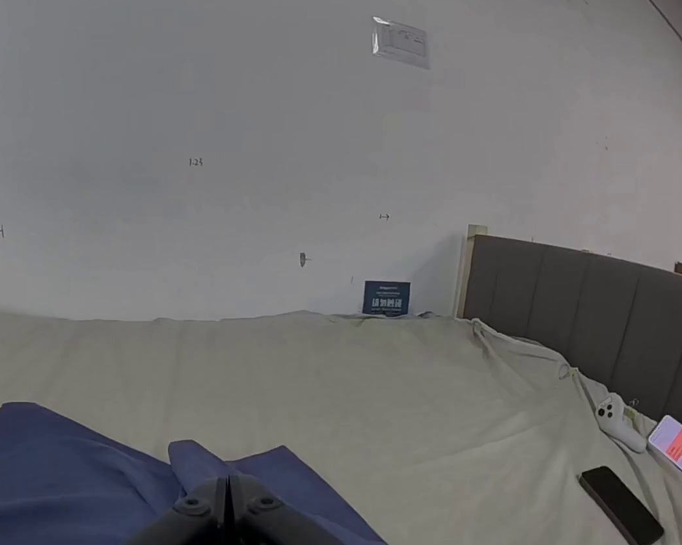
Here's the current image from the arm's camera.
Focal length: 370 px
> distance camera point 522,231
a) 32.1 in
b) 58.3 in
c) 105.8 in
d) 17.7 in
b
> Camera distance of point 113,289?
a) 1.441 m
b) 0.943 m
b
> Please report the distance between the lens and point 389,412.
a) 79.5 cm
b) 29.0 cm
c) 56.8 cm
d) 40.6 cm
c
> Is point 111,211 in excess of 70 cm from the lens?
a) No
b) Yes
b
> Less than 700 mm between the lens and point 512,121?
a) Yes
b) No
b
